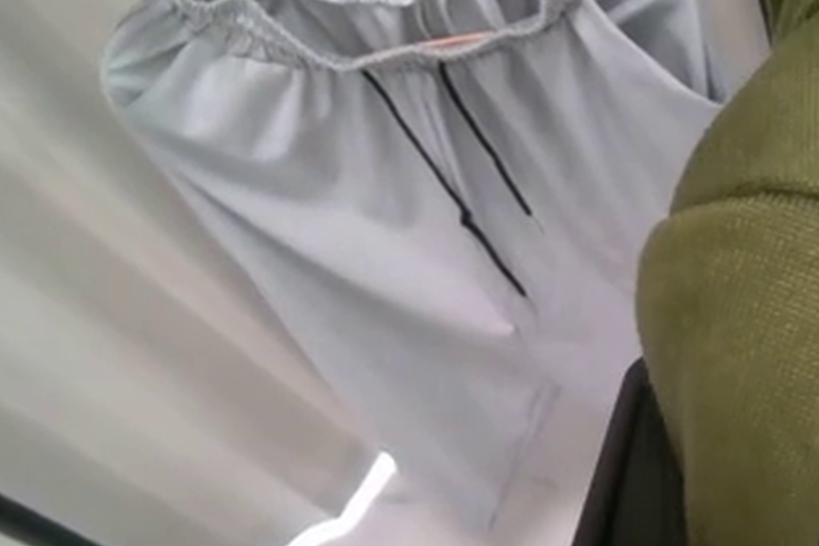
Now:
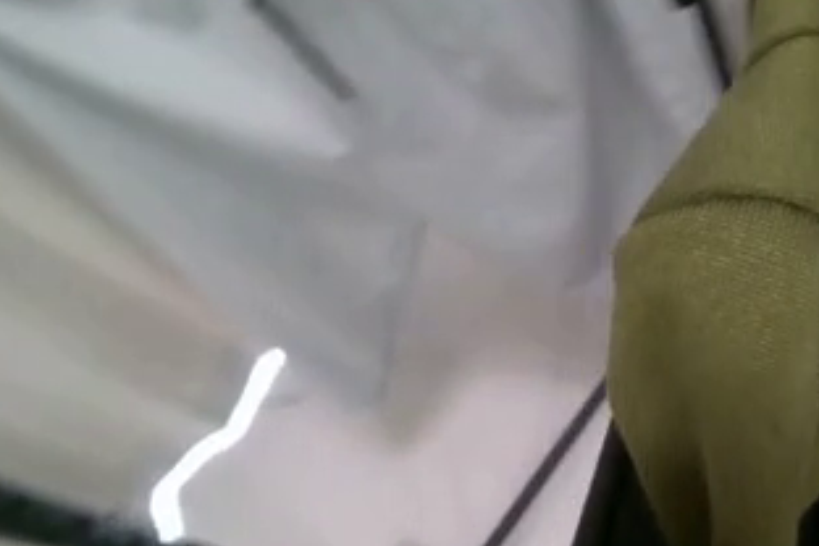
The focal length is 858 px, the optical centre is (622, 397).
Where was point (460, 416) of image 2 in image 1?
[556, 544]
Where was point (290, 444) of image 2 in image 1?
[393, 544]
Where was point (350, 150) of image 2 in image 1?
[512, 330]
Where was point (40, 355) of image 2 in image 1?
[195, 435]
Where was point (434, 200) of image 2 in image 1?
[577, 379]
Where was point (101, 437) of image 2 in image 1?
[228, 513]
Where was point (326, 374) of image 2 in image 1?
[448, 502]
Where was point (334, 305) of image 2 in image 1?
[468, 445]
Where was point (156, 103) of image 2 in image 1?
[361, 279]
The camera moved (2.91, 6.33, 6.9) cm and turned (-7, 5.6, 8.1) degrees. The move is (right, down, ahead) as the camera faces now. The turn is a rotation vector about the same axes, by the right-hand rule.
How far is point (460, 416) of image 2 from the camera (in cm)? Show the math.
In image 1: (556, 544)
Lens distortion: small
Without the rotation = (556, 544) rotated by (7, -5.6, -8.1) degrees = (487, 453)
Parallax in y = 453 - 416 = 37 px
Pixels from centre = 453 - 397 = 56 px
Depth = (focal length · move down - pixels from centre · move ahead) / parallax = (858 · 6.33 - 56 · 6.9) / 37 = (5431.14 - 386.4) / 37 = 5044.74 / 37 = 136.3 cm
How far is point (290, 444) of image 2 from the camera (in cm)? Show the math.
In image 1: (393, 544)
Lens distortion: small
Without the rotation = (393, 544) rotated by (7, -5.6, -8.1) degrees = (321, 478)
Parallax in y = 478 - 444 = 34 px
Pixels from centre = 478 - 397 = 81 px
Depth = (focal length · move down - pixels from centre · move ahead) / parallax = (858 · 6.33 - 81 · 6.9) / 34 = (5431.14 - 558.9) / 34 = 4872.24 / 34 = 143.3 cm
